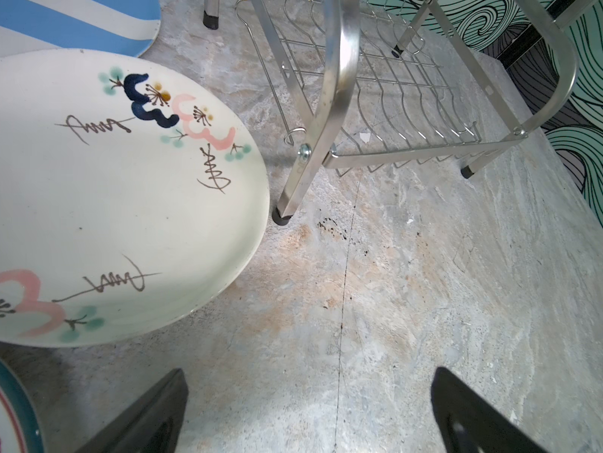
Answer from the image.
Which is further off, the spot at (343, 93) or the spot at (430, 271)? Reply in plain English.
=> The spot at (430, 271) is further away.
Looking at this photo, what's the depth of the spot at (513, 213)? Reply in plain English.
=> Approximately 38.4 cm.
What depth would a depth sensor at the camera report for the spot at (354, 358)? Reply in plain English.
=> Depth: 20.1 cm.
